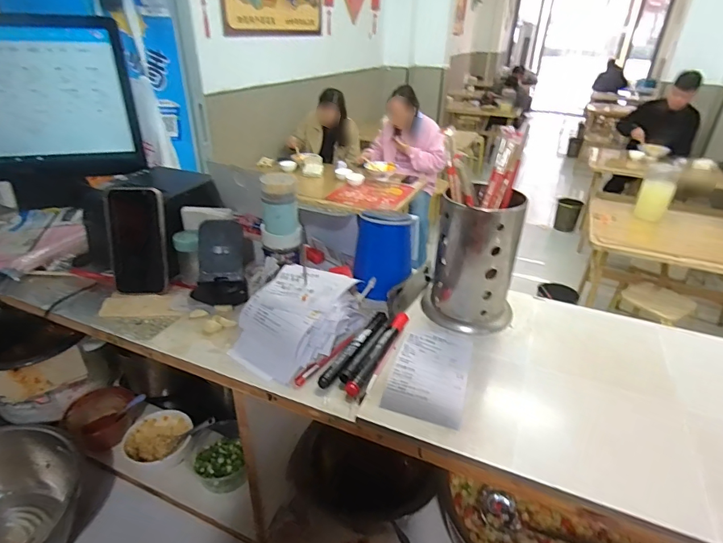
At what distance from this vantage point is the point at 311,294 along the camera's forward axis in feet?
1.668

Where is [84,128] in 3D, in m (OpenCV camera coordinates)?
(-0.460, -0.237, 0.718)

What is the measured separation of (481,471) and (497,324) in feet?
0.696

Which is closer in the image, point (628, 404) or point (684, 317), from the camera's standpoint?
point (628, 404)

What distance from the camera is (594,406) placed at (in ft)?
1.476

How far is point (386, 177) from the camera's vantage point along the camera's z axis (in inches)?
111.20

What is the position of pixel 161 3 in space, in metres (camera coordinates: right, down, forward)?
(-0.530, -0.709, 1.147)

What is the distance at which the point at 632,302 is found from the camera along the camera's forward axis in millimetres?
2482

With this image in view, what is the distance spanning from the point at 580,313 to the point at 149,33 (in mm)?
1280

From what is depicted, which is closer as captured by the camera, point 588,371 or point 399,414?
point 399,414

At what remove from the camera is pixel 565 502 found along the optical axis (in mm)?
362

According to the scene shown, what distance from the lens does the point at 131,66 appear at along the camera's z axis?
1.187 metres

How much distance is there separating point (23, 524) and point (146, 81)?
1.079 meters

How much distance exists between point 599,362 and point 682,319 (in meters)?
2.175

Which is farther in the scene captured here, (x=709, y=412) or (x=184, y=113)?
(x=184, y=113)

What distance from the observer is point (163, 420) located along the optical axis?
2.552ft

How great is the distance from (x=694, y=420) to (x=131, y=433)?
80.2cm

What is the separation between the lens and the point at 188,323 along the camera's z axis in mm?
564

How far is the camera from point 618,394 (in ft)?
1.522

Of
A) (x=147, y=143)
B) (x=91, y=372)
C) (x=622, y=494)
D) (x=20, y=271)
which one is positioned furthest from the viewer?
(x=147, y=143)

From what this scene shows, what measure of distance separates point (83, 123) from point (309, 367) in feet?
1.887

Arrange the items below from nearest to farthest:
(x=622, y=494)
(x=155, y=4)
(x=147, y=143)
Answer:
(x=622, y=494) → (x=155, y=4) → (x=147, y=143)

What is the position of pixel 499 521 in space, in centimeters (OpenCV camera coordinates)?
(19.5, 35.2, 61.0)
